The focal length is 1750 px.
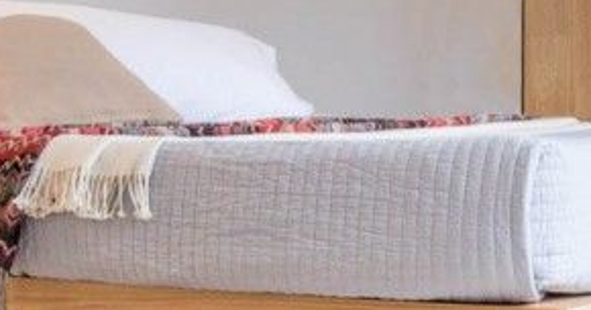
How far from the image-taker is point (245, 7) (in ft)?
18.1

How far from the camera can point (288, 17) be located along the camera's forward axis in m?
5.67

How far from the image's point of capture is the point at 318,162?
2.68 meters

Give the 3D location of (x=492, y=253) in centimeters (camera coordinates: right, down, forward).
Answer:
(28, 14, 251)

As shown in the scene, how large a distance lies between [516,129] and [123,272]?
4.05 feet

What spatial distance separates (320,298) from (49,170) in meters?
0.54

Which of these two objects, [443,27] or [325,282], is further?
[443,27]

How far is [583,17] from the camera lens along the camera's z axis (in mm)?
5923

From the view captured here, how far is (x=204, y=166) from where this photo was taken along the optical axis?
278cm

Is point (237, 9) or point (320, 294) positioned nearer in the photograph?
point (320, 294)

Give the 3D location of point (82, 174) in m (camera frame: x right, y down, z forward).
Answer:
(-0.35, 0.03, 2.85)

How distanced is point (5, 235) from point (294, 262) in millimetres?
568

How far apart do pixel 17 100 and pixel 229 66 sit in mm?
867

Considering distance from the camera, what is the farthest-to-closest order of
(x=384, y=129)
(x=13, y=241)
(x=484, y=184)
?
(x=384, y=129), (x=13, y=241), (x=484, y=184)

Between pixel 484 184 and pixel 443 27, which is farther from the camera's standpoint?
pixel 443 27

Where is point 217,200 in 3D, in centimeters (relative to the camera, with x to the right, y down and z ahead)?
(-12, 7, 275)

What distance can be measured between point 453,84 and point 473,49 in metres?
0.14

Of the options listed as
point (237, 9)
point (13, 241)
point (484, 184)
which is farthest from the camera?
point (237, 9)

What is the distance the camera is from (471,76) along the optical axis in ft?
20.3

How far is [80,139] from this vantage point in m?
2.94

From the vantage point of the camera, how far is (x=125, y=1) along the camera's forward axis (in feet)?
16.7

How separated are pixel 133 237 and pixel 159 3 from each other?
2.43 m

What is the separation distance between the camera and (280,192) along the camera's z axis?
269cm
